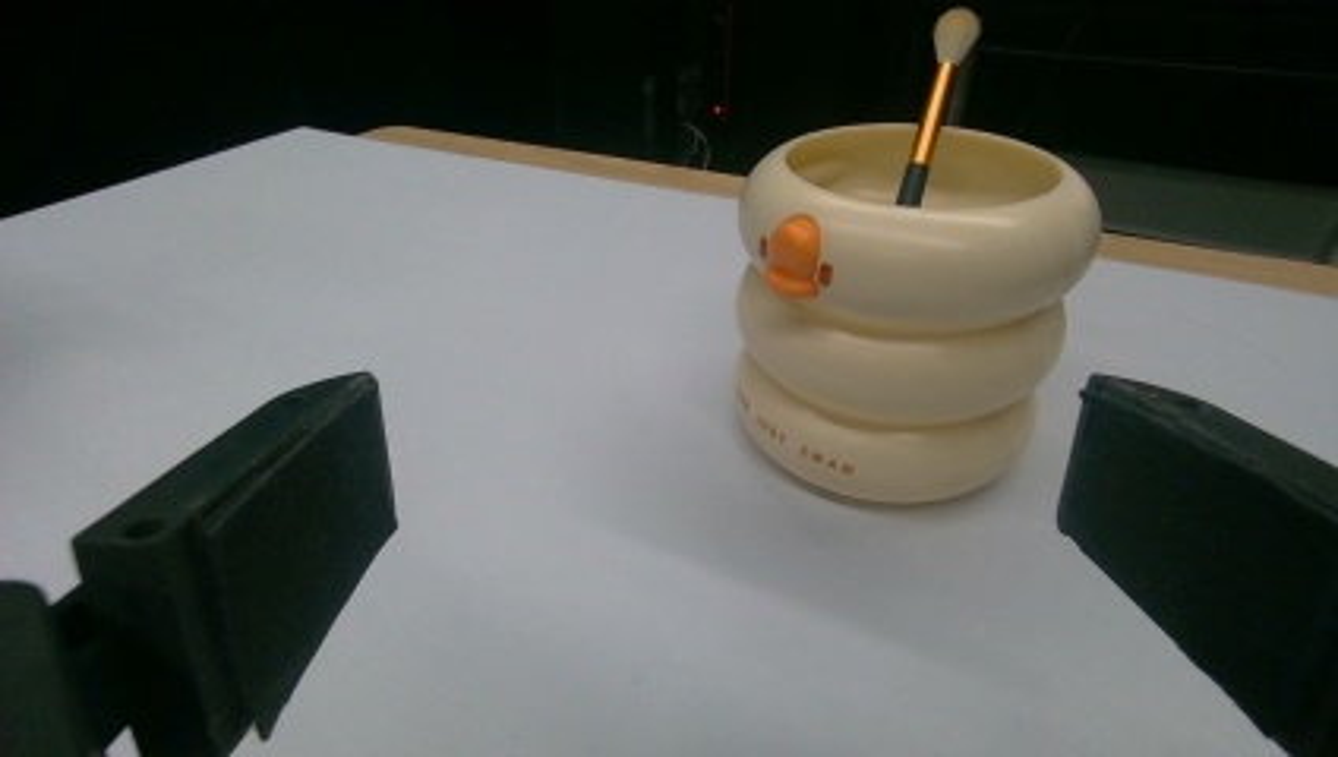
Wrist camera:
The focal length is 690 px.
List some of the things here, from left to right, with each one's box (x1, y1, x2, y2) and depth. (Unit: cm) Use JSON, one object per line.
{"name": "cream ceramic cup", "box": [735, 123, 1101, 505], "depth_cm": 18.7}
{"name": "makeup brush", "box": [896, 6, 981, 208], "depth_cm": 22.4}

